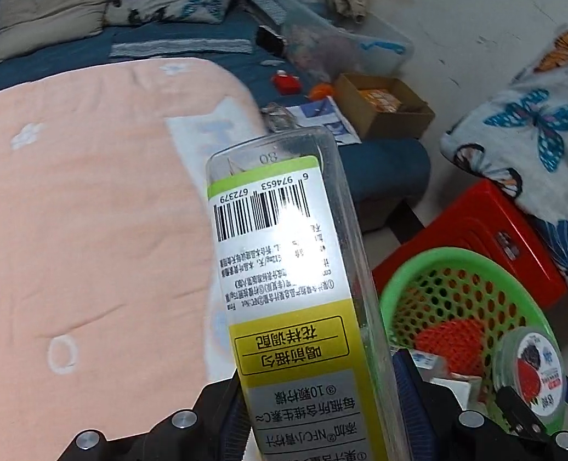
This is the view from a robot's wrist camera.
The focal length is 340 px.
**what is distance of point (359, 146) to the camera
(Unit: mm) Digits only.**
909

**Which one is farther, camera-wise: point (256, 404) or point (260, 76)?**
point (260, 76)

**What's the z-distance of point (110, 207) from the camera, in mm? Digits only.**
273

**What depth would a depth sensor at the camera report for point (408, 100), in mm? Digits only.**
1009

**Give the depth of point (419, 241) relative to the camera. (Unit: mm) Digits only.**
696

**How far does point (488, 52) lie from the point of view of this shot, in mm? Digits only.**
731

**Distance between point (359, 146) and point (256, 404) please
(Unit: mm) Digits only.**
900

